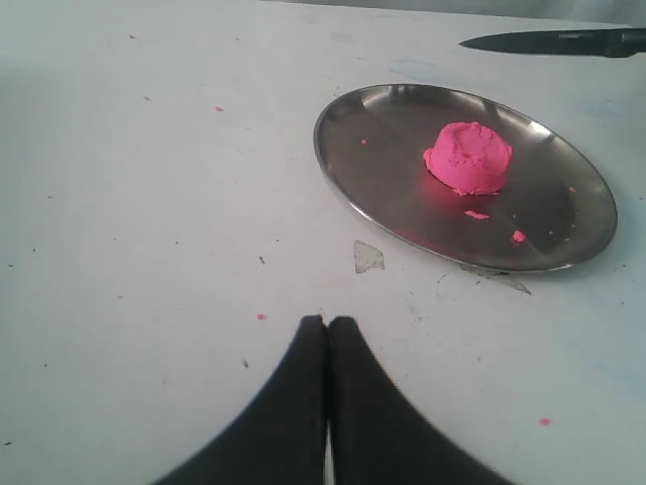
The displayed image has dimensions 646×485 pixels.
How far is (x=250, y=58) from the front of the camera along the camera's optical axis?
1.809ft

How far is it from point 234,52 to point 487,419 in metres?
0.452

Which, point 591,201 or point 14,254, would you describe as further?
point 591,201

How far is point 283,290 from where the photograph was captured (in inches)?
12.22

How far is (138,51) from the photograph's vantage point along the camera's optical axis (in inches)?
20.51

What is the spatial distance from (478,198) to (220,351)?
0.822ft

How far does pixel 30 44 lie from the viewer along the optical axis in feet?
1.613

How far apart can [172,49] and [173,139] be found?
7.05 inches

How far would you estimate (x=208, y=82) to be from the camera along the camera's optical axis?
0.493 m

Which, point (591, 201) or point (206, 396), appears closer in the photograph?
point (206, 396)

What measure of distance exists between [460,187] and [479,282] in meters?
0.100

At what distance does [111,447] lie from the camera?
229 millimetres

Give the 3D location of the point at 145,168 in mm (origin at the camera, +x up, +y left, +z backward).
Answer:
(39, 133, -377)

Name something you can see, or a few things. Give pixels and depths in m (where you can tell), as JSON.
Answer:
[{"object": "plate", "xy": [352, 167], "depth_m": 0.413}, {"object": "dough", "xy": [466, 156], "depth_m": 0.410}, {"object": "knife", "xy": [549, 42]}]

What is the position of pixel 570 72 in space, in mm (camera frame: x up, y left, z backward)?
(198, -334, -672)

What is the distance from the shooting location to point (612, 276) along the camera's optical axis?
37.3 cm

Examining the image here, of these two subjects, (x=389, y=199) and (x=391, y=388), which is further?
(x=389, y=199)

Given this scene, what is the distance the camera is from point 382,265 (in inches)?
13.41
